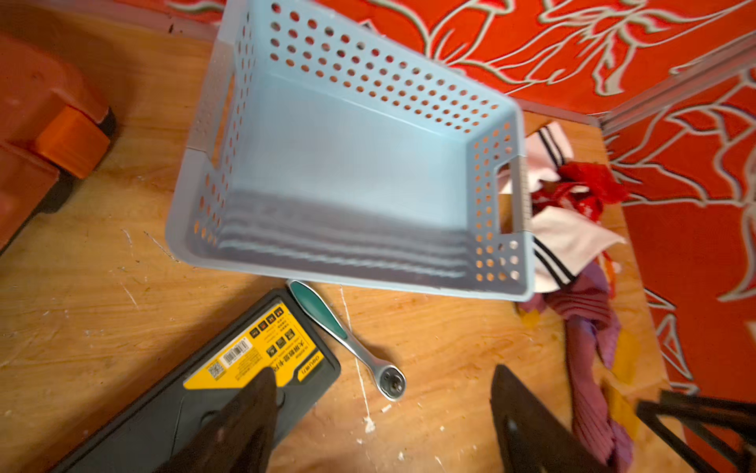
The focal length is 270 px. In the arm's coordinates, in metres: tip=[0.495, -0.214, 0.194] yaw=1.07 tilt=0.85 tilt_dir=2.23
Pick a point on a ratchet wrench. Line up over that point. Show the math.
Ratchet wrench: at (351, 339)
Spot straight below the gripper: (312, 341)
Offset right in the picture ≈ 0.040 m
Offset up in the picture ≈ -0.002 m
Picture right, in the arm's axes = (cos(yaw), sin(yaw)) = (cos(1.07), sin(1.07)) = (0.480, 0.877)
Picture up, in the arm's axes = (-sin(yaw), cos(yaw)) = (-0.877, 0.480)
Move = offset right × picture right + offset up × picture up = 0.040 × (0.480, 0.877) + (-0.002) × (-0.877, 0.480) = (0.021, 0.034) m
New position = tip + move = (0.495, -0.214) + (0.021, 0.034) = (0.516, -0.180) m
Length of the move = √(0.021² + 0.034²) = 0.040 m
Already lined up (within 0.02 m)? 0.040 ≥ 0.02, so no
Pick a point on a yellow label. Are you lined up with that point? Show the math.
Yellow label: at (246, 368)
Spot straight below the gripper: (312, 341)
Offset right in the picture ≈ -0.047 m
Offset up in the picture ≈ -0.017 m
Picture right, in the arm's axes = (cos(yaw), sin(yaw)) = (cos(1.07), sin(1.07)) = (0.480, 0.877)
Picture up, in the arm's axes = (-sin(yaw), cos(yaw)) = (-0.877, 0.480)
Move = offset right × picture right + offset up × picture up = -0.047 × (0.480, 0.877) + (-0.017) × (-0.877, 0.480) = (-0.008, -0.049) m
New position = tip + move = (0.495, -0.214) + (-0.008, -0.049) = (0.487, -0.263) m
Length of the move = √((-0.008)² + (-0.049)²) = 0.050 m
Lined up (within 0.02 m)? 0.050 ≥ 0.02, so no
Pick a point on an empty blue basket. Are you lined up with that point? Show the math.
Empty blue basket: at (351, 164)
Spot straight below the gripper: (312, 341)
Offset right in the picture ≈ 0.033 m
Offset up in the picture ≈ 0.166 m
Picture right, in the arm's axes = (cos(yaw), sin(yaw)) = (cos(1.07), sin(1.07)) = (0.480, 0.877)
Picture up, in the arm's axes = (-sin(yaw), cos(yaw)) = (-0.877, 0.480)
Move = offset right × picture right + offset up × picture up = 0.033 × (0.480, 0.877) + 0.166 × (-0.877, 0.480) = (-0.130, 0.109) m
New position = tip + move = (0.495, -0.214) + (-0.130, 0.109) = (0.365, -0.105) m
Length of the move = √((-0.130)² + 0.109²) = 0.170 m
Lined up (within 0.02 m)? 0.170 ≥ 0.02, so no
